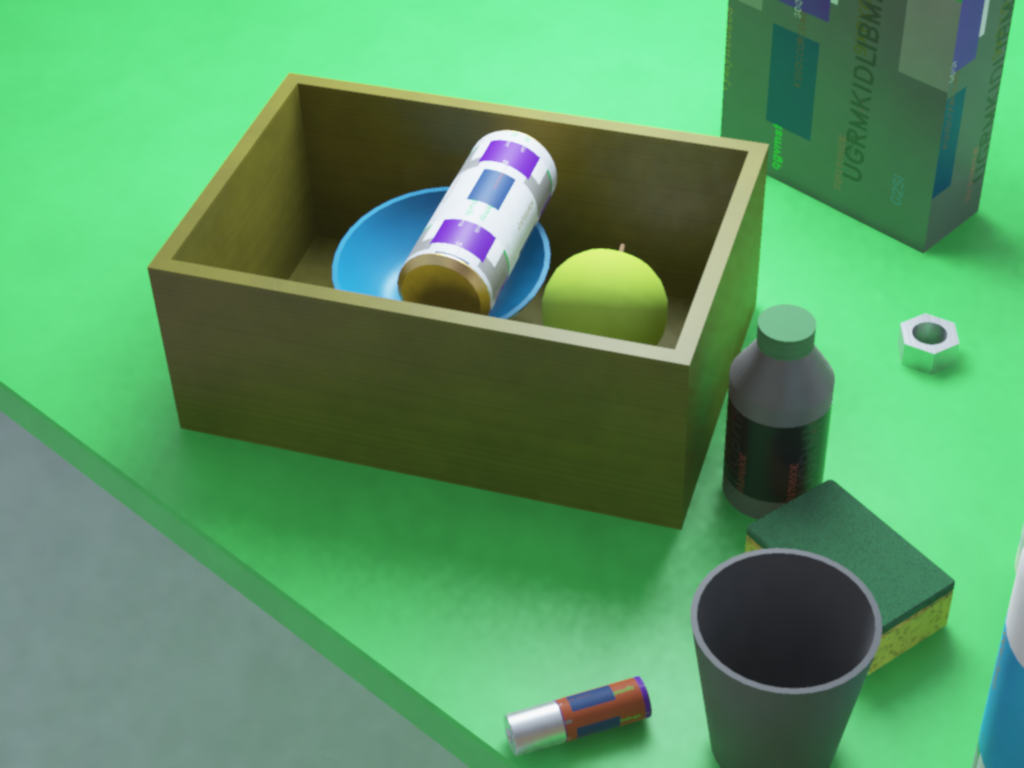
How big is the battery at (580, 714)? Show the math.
Real size ≈ 7.2 cm
Endpoints: (506, 736), (648, 695)
Size in the image = √((648 − 506)² + (736 − 695)²) = 148 px
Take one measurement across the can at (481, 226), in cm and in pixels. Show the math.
Real size ≈ 5.1 cm
Endpoints: (440, 205), (522, 248)
Size in the image = √((522 − 440)² + (248 − 205)²) = 93 px
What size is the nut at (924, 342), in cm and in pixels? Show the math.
Real size ≈ 3.5 cm
Endpoints: (898, 339), (957, 348)
Size in the image = √((957 − 898)² + (348 − 339)²) = 60 px
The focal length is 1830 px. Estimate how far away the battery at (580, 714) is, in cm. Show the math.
Depth = focal length × real size ÷ size in the image = 1830 × 7.2 ÷ 148 = 89.0 cm
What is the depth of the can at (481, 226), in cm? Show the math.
Depth = focal length × real size ÷ size in the image = 1830 × 5.1 ÷ 93 = 100.4 cm
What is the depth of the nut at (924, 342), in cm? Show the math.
Depth = focal length × real size ÷ size in the image = 1830 × 3.5 ÷ 60 = 106.8 cm
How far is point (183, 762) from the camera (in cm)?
200.2
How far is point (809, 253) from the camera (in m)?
1.172
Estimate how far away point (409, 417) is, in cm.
100.2
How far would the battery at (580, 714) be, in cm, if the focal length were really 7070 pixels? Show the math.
Depth = focal length × real size ÷ size in the image = 7070 × 7.2 ÷ 148 = 343.9 cm
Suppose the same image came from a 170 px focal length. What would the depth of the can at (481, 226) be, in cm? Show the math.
Depth = focal length × real size ÷ size in the image = 170 × 5.1 ÷ 93 = 9.3 cm
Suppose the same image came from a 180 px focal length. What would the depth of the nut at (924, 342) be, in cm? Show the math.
Depth = focal length × real size ÷ size in the image = 180 × 3.5 ÷ 60 = 10.5 cm
